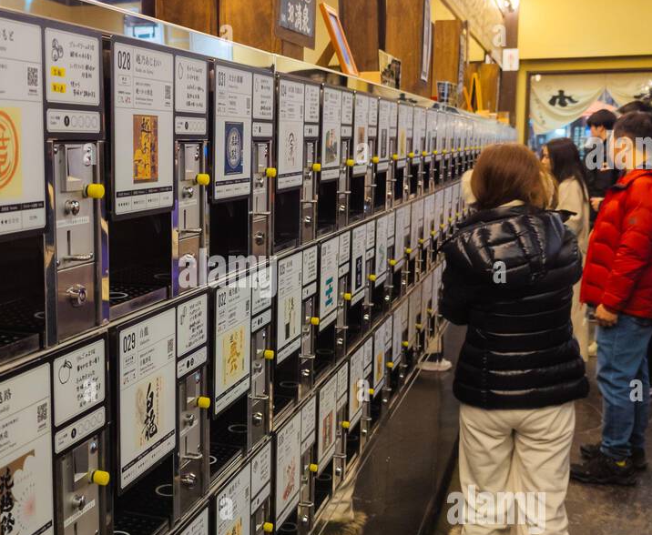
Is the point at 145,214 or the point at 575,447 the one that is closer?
the point at 145,214

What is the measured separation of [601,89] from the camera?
12.2 m

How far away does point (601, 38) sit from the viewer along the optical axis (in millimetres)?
11833

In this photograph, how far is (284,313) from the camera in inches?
76.8

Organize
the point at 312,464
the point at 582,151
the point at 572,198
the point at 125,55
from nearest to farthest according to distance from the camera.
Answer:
the point at 125,55 → the point at 312,464 → the point at 572,198 → the point at 582,151

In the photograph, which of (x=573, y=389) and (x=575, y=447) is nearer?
(x=573, y=389)

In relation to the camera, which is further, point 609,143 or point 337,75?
point 609,143

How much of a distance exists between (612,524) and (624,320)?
95 centimetres

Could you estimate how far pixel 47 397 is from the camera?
991mm

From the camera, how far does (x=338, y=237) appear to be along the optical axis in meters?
2.38

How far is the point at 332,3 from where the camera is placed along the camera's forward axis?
21.4 feet

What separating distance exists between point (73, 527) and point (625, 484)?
406 centimetres

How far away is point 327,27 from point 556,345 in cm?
128

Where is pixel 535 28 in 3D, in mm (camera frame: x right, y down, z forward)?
(2693, -3091, 12034)

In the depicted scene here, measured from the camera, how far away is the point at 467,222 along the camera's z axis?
9.44 feet

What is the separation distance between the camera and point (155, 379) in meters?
1.29

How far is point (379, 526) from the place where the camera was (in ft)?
9.52

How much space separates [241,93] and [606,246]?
3.02 metres

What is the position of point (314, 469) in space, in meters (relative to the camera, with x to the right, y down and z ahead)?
(-0.03, 0.51, 2.21)

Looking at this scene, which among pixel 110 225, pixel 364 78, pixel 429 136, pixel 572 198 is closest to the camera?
pixel 110 225

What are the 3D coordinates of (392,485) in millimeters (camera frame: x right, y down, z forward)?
(242, 796, 3221)

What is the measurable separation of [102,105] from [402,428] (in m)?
2.55

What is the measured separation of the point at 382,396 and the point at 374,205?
26.4 inches
